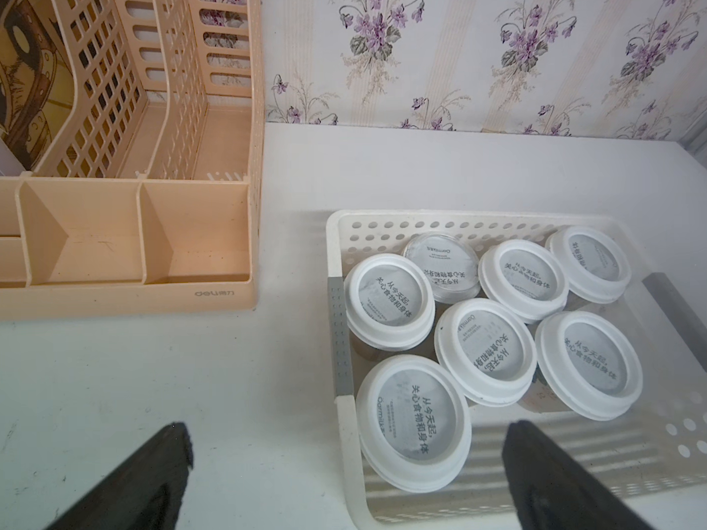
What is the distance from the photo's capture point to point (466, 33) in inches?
18.25

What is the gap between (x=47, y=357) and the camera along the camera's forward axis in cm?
26.6

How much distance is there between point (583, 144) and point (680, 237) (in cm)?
19.6

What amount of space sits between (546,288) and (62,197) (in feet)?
1.299

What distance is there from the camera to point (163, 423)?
25.4 centimetres

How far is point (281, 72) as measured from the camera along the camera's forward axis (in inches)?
18.26

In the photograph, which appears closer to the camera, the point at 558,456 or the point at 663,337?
the point at 558,456

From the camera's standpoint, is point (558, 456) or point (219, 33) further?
point (219, 33)

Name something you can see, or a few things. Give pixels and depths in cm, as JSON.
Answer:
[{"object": "cup", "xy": [413, 422], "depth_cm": 21.0}]

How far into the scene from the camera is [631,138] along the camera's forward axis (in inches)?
25.52

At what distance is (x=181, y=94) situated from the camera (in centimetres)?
35.0

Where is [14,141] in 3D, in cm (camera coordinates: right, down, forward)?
(-27.1, -9.3, 25.9)

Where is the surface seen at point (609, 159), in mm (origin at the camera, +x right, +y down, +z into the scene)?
(424, -165, 552)

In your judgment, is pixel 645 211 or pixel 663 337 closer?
pixel 663 337

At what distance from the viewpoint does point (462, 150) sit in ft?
1.667

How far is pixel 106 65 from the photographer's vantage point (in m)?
0.348

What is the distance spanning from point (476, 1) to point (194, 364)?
1.734 feet

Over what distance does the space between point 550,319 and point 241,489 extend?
25.4 cm
